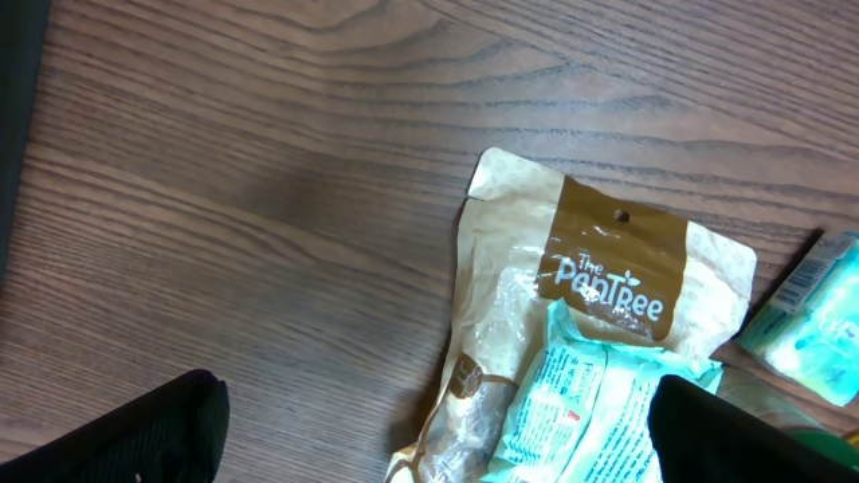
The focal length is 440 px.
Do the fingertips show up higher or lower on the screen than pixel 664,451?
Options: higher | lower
higher
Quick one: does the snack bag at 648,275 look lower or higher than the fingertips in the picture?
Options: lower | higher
higher
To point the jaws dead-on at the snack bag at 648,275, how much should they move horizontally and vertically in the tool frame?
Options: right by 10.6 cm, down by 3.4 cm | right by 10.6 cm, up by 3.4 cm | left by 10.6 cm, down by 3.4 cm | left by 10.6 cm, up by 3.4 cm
right by 10.6 cm, down by 3.4 cm
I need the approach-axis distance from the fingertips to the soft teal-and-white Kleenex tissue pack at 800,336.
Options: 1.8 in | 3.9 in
3.9 in
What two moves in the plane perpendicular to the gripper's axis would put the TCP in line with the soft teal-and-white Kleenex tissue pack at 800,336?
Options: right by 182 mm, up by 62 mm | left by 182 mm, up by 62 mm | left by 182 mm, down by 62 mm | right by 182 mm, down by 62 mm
right by 182 mm, down by 62 mm
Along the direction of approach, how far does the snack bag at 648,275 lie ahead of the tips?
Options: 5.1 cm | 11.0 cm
11.0 cm
